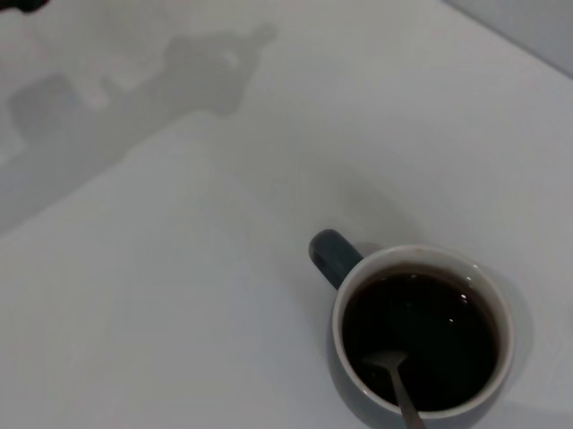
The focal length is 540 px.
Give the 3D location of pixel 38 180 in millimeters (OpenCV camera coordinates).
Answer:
(-188, -26, 405)

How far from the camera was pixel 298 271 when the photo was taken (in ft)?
1.147

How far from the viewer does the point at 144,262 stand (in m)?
0.365

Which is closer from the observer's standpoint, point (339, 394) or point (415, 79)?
point (339, 394)

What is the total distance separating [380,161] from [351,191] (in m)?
0.031

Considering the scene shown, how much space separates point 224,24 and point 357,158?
0.172 meters

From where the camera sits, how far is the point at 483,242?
1.128ft

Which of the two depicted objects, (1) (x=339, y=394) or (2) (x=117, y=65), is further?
(2) (x=117, y=65)

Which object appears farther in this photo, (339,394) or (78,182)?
(78,182)

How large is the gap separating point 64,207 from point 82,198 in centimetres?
1.4

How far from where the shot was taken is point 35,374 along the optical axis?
342 millimetres

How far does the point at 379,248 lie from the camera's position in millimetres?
350

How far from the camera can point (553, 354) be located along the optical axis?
1.019ft

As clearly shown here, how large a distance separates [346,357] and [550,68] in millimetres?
272

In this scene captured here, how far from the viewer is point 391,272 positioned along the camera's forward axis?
0.276 m

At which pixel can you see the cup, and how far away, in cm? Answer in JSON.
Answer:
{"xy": [420, 330], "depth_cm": 28.3}

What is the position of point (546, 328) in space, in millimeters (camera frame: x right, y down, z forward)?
(147, 65, 317)

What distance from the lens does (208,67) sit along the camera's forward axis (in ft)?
1.422
